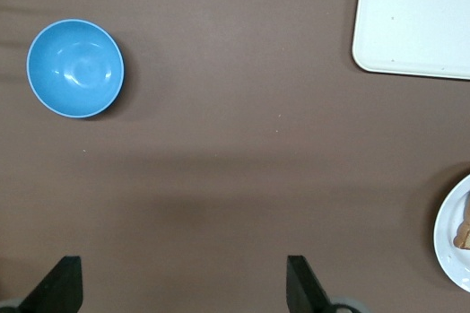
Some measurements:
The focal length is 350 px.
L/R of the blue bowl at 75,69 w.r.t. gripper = Left.
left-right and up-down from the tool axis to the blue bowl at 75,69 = Left by 7.5 inches / up by 4.9 inches.
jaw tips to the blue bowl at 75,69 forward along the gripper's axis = 14.7 inches.
